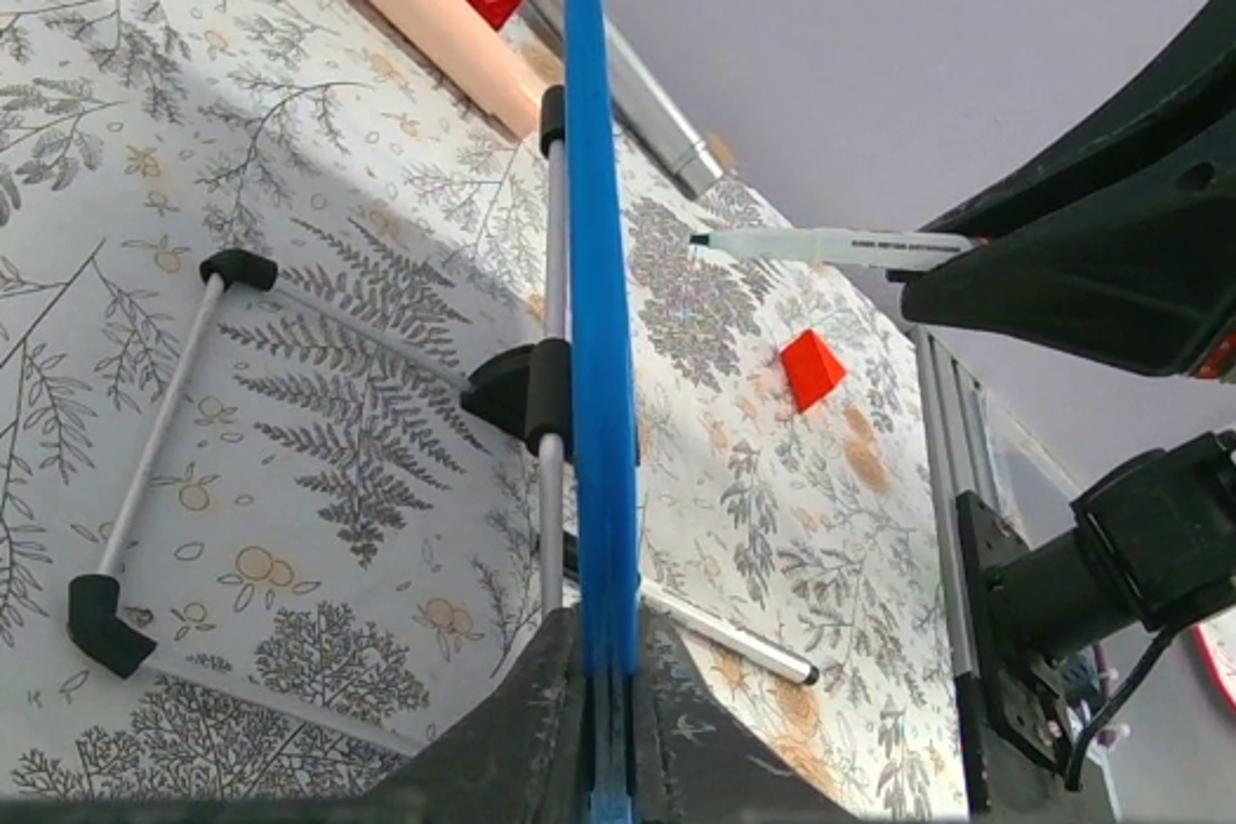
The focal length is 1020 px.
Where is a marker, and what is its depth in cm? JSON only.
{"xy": [841, 248], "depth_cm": 27.7}
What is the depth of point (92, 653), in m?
0.232
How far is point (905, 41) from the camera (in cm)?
70.5
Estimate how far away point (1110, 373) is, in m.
0.847
